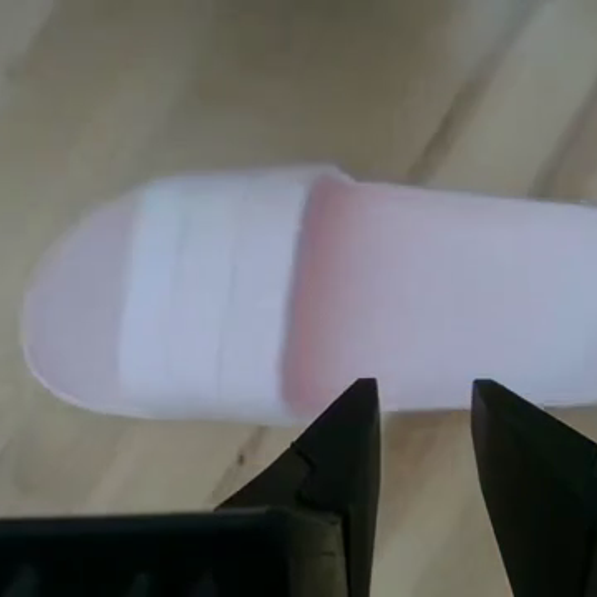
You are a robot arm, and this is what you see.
### Determine the axial distance between the fingertips and the pink slide seen at column 247, row 289.
(A) 12.9 centimetres (B) 19.8 centimetres (C) 5.4 centimetres (D) 8.4 centimetres
D

### sideways move needed to align with the pink slide seen at column 247, row 289?
(A) 5.6 centimetres right (B) 5.6 centimetres left
B

